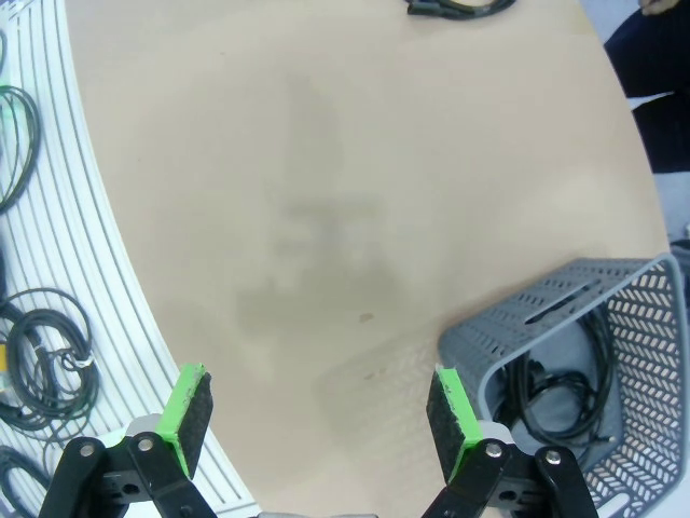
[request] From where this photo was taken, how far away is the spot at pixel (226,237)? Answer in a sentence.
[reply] In this image, the depth of the spot at pixel (226,237) is roughly 348 mm.
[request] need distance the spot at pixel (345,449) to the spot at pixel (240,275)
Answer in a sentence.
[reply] The actual distance between the spot at pixel (345,449) and the spot at pixel (240,275) is close to 205 mm.
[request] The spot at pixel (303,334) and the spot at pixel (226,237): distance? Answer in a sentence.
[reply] A straight line from the spot at pixel (303,334) to the spot at pixel (226,237) would be 114 mm long.
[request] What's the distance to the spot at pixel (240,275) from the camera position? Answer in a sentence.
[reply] In camera coordinates, the spot at pixel (240,275) has a depth of 352 mm.
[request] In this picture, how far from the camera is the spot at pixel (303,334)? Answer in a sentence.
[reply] The spot at pixel (303,334) has a depth from the camera of 361 mm.
